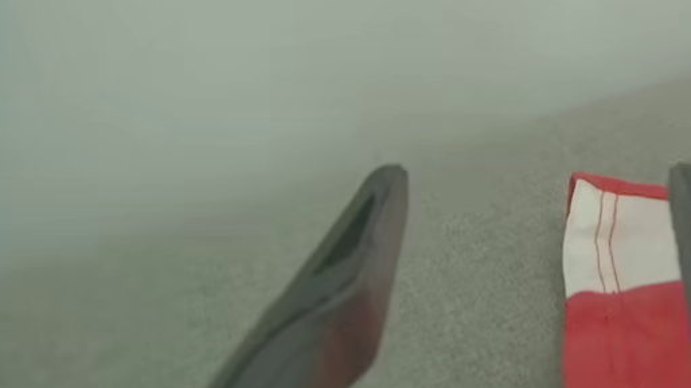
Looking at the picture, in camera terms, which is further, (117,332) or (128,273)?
(128,273)

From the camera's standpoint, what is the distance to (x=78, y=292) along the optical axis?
290 mm

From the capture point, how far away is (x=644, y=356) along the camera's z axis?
20.0 cm

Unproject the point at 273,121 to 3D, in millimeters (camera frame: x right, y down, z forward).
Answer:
(-44, -47, 441)

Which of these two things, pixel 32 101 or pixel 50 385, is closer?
pixel 50 385

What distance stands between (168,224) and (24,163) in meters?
0.086

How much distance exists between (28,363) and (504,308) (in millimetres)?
165

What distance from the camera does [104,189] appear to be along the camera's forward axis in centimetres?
43.9

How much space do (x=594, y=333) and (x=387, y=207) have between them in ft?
0.469

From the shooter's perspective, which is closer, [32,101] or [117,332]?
[117,332]

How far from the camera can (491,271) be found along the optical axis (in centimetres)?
25.3

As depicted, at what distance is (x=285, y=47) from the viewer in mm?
417

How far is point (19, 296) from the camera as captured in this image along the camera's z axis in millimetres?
294

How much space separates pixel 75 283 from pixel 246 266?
67 millimetres

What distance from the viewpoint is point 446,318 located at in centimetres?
23.6

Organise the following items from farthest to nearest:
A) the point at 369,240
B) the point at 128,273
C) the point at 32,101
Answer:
the point at 32,101, the point at 128,273, the point at 369,240

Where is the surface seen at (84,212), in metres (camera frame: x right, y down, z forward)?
(-0.152, 0.010, 0.443)

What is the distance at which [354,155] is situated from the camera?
468mm

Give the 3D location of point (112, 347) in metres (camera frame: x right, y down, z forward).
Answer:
(-0.078, 0.053, 0.255)

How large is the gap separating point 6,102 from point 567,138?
30.1 cm

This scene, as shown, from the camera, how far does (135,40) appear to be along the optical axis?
0.397 m

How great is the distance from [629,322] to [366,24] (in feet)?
0.892

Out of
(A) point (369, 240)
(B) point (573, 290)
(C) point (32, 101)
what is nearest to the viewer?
(A) point (369, 240)
